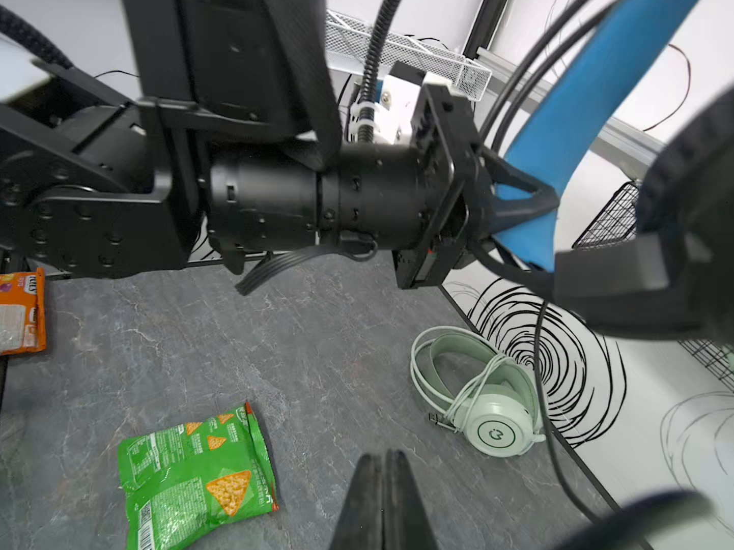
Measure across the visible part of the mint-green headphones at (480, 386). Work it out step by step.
Actual size ≈ 14.3 cm
Edge pixels: (453, 430), (502, 354)
Apparent size = √((502 - 453)² + (430 - 354)²) = 90 px
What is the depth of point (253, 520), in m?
0.376
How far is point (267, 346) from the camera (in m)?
0.536
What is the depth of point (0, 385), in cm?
38.6
